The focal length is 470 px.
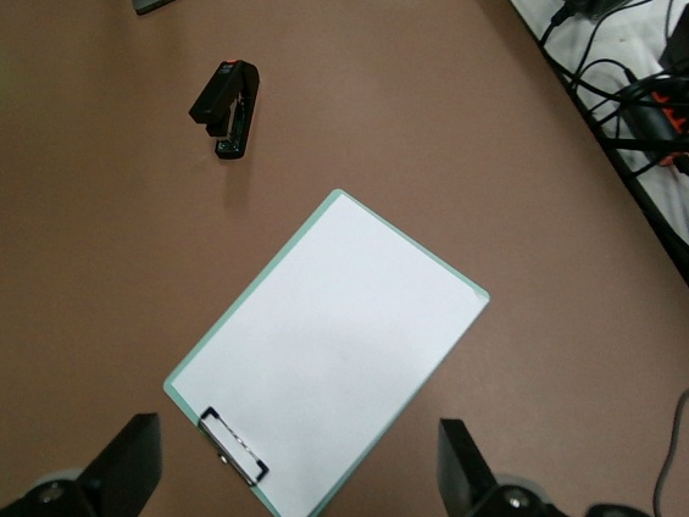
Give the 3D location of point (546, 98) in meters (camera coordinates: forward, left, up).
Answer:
(0.558, -0.239, 0.189)

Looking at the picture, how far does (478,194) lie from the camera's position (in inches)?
21.05

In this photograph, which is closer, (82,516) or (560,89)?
(82,516)

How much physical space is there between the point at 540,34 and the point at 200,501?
67.7 centimetres

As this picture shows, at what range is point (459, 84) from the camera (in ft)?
1.93

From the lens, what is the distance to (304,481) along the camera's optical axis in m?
0.47

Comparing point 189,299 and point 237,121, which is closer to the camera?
point 189,299

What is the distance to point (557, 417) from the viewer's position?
443 mm

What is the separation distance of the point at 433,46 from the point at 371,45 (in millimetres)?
84

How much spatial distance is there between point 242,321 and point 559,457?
34.9 cm

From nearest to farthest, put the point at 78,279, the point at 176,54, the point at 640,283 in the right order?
the point at 640,283, the point at 78,279, the point at 176,54

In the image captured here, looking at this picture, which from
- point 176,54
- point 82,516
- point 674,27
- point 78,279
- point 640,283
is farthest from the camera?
point 176,54

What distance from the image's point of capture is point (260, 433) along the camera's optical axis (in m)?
0.49

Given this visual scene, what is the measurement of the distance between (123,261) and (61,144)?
0.807 ft

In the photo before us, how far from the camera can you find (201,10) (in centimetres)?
73.3

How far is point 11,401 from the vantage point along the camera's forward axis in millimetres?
565

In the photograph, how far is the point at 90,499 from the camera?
108 millimetres

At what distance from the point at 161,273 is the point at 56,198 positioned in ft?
0.74

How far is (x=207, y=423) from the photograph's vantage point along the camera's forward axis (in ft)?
1.64

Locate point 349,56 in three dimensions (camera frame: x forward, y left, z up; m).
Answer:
(0.639, -0.006, 0.275)

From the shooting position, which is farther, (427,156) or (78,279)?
(78,279)

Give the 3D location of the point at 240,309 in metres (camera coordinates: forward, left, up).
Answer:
(0.545, 0.120, -0.059)

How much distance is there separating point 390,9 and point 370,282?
0.40 meters
